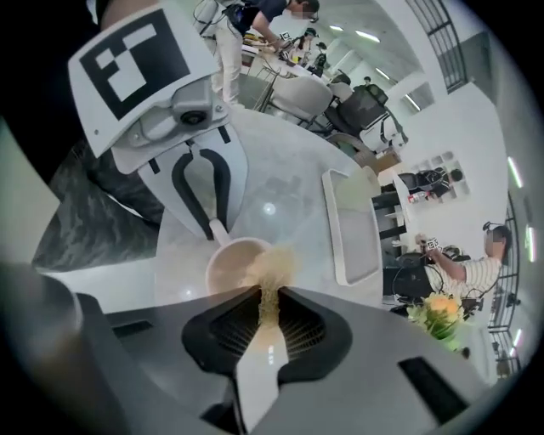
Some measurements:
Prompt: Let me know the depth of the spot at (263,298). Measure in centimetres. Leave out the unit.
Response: 9.8

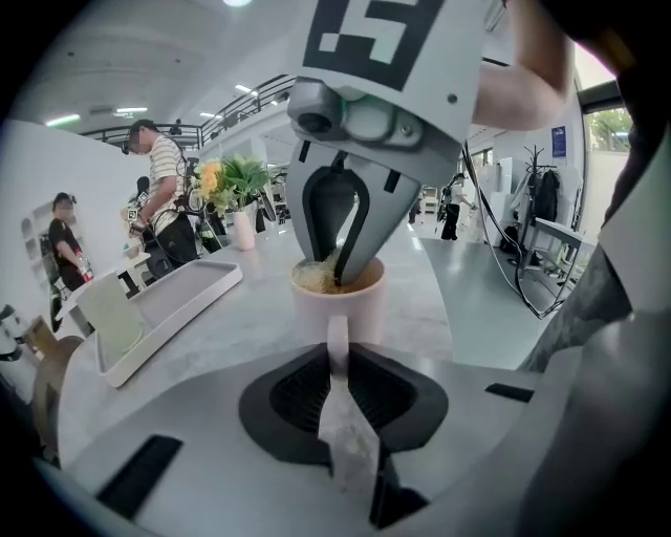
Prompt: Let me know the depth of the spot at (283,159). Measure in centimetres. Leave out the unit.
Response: 366.9

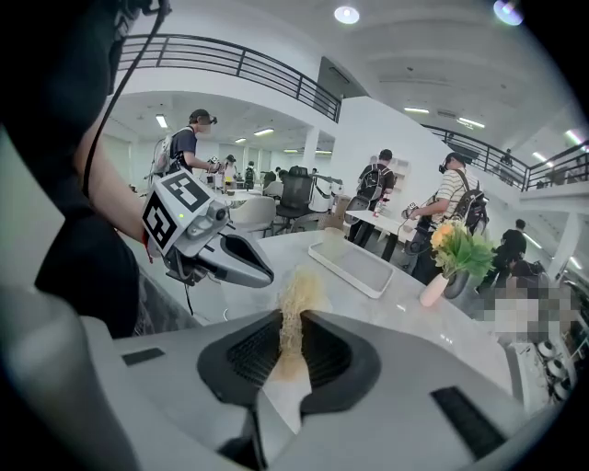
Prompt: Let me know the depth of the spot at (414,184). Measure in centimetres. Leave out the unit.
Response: 237.8

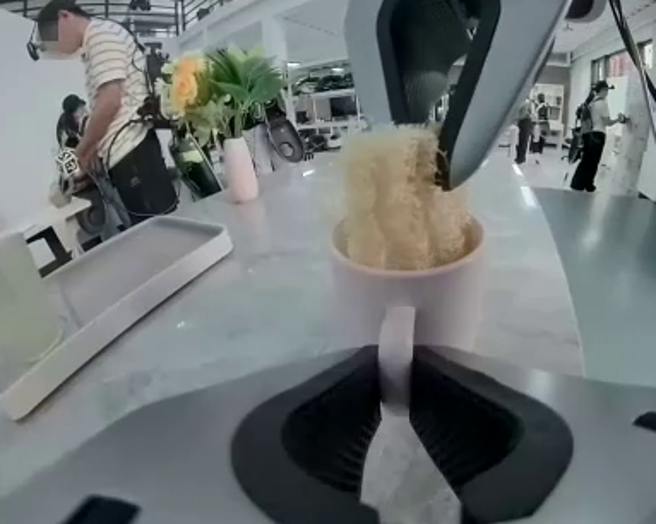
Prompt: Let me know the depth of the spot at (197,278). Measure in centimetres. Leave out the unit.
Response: 29.8

